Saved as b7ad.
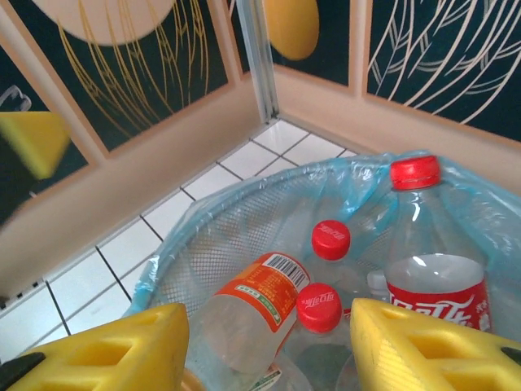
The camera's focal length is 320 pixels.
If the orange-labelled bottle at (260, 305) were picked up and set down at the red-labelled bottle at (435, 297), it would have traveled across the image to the right.
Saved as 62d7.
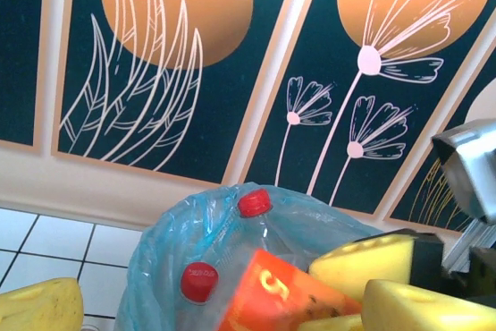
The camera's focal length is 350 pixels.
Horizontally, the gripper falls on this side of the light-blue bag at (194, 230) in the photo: right
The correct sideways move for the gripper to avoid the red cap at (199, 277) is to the right.
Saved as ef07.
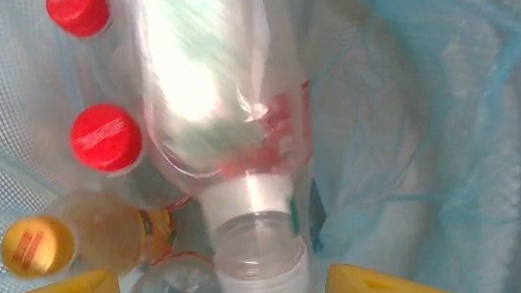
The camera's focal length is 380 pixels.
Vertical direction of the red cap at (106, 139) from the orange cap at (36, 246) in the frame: up
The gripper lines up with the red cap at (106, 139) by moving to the left.
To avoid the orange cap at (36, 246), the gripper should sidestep right.
